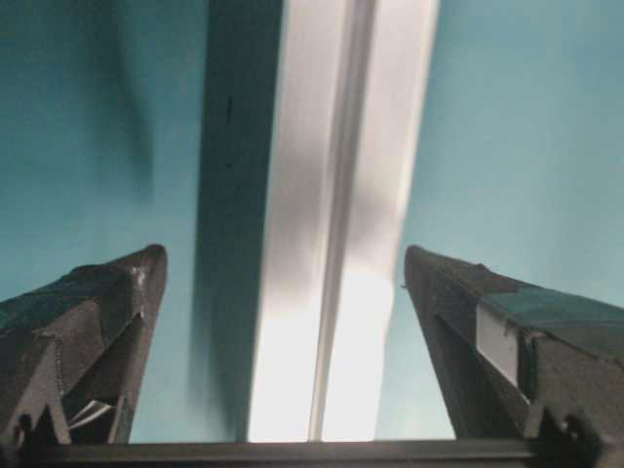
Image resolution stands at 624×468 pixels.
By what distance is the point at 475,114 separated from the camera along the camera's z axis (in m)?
0.196

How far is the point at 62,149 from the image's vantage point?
0.190m

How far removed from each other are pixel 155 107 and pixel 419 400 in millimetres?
135

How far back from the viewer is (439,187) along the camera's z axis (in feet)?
0.663

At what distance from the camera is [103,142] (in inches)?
7.47

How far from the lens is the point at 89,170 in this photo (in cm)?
19.2

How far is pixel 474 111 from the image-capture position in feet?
0.642

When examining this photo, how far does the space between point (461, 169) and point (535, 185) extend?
1.02 inches

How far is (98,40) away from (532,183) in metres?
0.143

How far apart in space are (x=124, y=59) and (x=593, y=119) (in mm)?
148

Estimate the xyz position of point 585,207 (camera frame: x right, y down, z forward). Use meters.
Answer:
(0.095, -0.008, 0.206)

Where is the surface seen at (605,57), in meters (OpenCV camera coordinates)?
(0.096, -0.054, 0.193)

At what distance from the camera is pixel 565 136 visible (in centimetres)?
19.9

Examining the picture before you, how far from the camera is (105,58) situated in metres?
0.183

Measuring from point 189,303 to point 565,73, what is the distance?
0.460 ft

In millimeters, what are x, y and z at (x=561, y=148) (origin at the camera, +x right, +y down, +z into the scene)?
(84, -26, 201)

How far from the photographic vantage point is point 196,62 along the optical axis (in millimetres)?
183

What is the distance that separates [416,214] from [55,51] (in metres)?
0.122
